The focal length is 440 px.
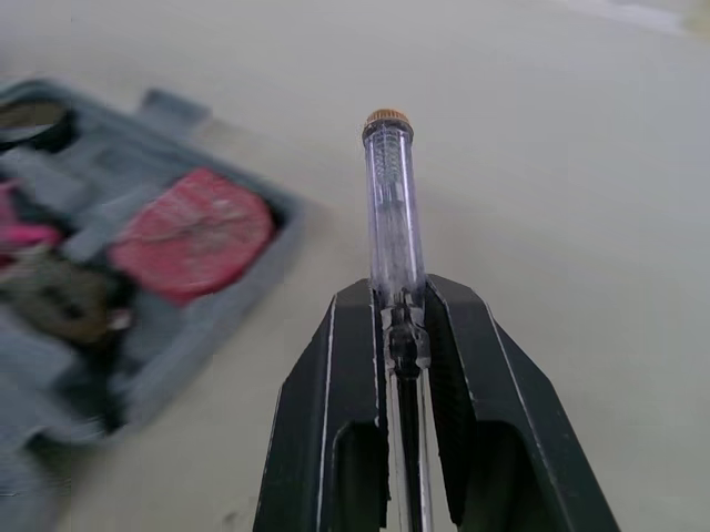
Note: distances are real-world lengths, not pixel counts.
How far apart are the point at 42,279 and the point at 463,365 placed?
0.175 meters

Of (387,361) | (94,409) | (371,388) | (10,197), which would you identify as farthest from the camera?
(10,197)

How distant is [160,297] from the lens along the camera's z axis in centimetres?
17.2

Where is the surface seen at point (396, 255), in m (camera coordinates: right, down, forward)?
(0.009, -0.002, 0.100)

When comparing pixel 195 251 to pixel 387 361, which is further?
pixel 195 251

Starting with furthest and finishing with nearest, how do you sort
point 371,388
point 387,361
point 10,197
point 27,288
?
point 10,197, point 27,288, point 387,361, point 371,388

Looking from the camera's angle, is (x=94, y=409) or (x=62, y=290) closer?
(x=94, y=409)

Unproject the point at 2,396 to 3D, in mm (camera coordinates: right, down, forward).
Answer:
(-115, 43, 139)

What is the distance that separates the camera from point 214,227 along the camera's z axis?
0.589 ft

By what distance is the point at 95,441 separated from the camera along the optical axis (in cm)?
14.0

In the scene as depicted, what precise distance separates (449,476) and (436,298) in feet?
0.106

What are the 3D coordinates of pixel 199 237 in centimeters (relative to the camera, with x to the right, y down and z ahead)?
(-6.4, -1.1, 17.6)

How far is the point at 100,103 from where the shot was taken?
22.8 cm

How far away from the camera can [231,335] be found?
0.549ft

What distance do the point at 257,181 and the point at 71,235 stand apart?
84 millimetres

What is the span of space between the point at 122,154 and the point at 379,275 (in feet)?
0.587

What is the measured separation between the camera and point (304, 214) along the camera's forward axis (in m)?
0.188

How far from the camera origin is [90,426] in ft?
0.448

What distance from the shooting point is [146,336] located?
16.2 cm

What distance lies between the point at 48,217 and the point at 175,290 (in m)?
0.077

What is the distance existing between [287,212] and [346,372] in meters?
0.134

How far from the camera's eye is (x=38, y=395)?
0.141 m

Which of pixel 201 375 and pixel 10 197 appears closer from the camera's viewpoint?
pixel 201 375
